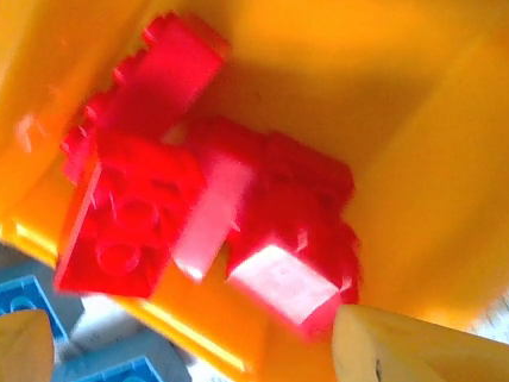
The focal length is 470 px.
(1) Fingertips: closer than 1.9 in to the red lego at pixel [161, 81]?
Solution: No
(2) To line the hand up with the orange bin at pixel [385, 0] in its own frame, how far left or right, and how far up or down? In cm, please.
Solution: Right: 6.3 cm, up: 5.3 cm
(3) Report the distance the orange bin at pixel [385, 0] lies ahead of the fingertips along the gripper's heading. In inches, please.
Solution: About 3.3 in
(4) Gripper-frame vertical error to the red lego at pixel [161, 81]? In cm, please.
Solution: Up: 3.2 cm
